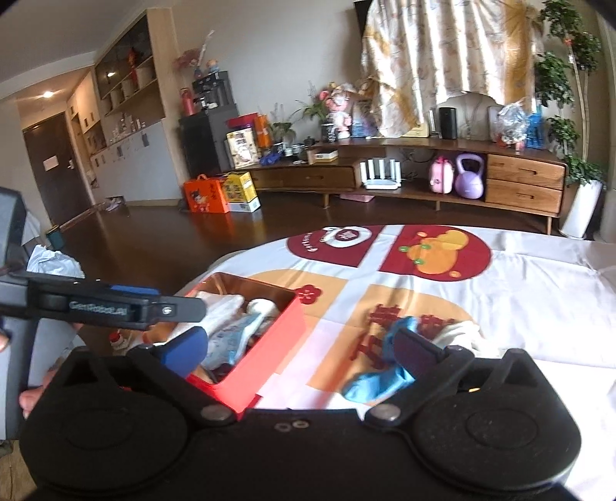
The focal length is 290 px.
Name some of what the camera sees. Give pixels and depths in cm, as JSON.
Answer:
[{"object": "box", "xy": [269, 347], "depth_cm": 34.5}, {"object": "blue sock", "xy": [381, 382], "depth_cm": 30.8}]

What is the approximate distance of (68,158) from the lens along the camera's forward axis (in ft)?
11.963

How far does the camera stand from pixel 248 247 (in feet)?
5.887

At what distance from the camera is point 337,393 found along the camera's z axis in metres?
0.313

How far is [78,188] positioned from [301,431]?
5.800 metres

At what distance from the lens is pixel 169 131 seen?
245.5 cm

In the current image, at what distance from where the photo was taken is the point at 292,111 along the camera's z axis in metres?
2.083

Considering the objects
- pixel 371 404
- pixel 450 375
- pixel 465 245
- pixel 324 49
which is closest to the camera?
pixel 450 375

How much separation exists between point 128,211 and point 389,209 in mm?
3273

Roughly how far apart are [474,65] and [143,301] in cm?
191.0

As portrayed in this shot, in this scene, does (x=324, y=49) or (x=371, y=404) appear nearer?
(x=371, y=404)

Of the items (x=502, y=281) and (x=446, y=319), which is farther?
(x=502, y=281)

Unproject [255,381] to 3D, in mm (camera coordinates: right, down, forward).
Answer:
(-58, 146, 329)

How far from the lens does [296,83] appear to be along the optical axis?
6.314 feet

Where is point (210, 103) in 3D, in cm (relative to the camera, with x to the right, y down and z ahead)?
(-80.5, -140.3, 215.7)

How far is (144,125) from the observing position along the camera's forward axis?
280.8 centimetres

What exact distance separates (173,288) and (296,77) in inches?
69.49

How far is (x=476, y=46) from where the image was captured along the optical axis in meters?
1.078
